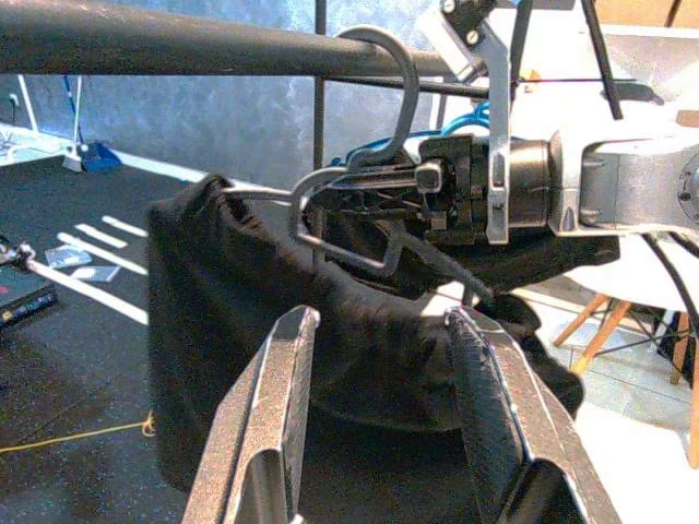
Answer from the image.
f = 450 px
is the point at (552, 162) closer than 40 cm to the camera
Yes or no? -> Yes.
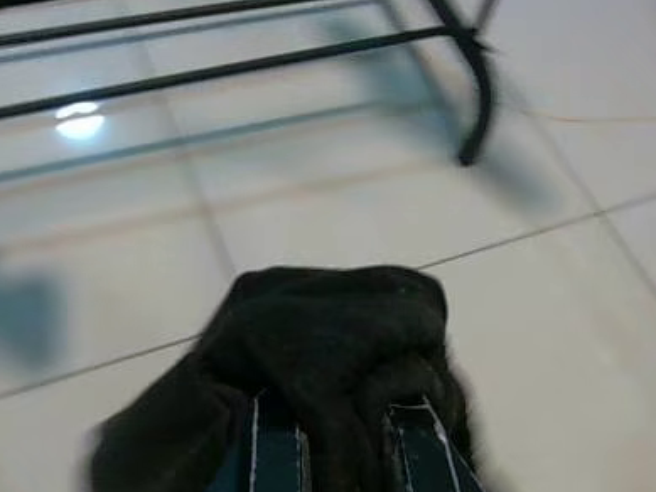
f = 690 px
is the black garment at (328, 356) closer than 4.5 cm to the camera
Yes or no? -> No.
